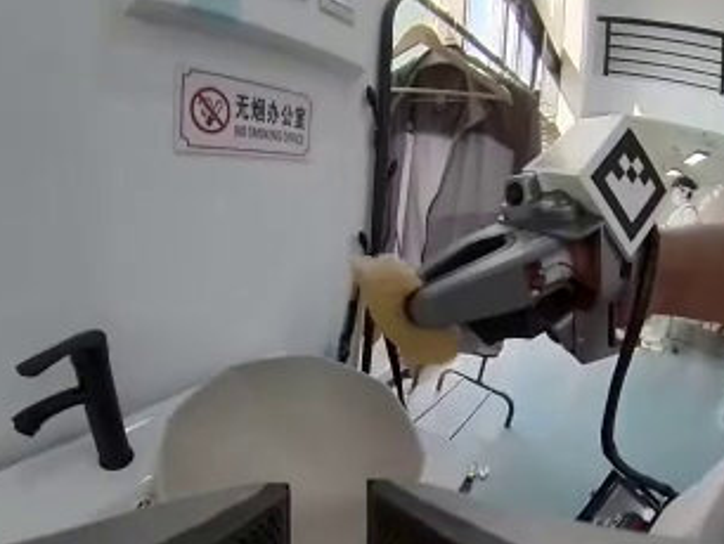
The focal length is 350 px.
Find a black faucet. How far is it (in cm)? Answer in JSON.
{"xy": [83, 348], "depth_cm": 33.5}
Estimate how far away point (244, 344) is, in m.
0.629
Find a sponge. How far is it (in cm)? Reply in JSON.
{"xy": [384, 282], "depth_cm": 21.9}
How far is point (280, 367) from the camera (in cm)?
52.7
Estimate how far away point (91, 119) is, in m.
0.351
